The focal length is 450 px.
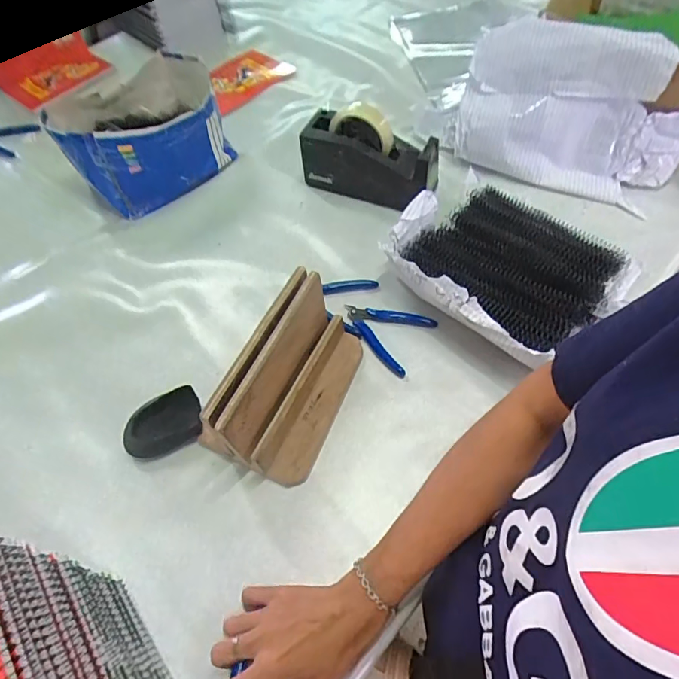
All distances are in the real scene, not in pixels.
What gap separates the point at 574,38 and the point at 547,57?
0.035 m

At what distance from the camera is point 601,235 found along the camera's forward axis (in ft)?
2.027

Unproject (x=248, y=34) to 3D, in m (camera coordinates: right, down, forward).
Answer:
(-0.210, -0.706, 1.036)

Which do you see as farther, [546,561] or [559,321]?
[559,321]

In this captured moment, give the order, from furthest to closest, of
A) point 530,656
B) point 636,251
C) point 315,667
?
point 636,251, point 315,667, point 530,656

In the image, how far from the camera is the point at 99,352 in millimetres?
562

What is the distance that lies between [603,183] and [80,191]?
2.640ft

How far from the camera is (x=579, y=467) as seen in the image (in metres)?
0.258

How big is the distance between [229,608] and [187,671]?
59mm

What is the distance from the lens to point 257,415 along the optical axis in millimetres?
455

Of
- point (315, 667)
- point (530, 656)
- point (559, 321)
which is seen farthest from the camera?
point (559, 321)

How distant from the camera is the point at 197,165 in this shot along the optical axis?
67.6cm

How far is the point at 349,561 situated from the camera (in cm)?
44.5

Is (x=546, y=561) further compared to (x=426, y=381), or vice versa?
(x=426, y=381)

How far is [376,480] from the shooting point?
485 millimetres

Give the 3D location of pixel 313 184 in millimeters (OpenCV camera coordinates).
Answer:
(-40, -240, 692)

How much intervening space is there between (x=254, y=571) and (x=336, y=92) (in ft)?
2.721

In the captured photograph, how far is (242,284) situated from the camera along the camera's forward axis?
62.7 cm

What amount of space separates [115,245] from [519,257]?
0.559m

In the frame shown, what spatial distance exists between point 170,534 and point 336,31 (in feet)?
3.135

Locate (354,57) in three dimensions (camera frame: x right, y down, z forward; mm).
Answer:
(29, -560, 890)

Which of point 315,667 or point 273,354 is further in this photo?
point 273,354

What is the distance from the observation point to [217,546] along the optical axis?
1.509 ft
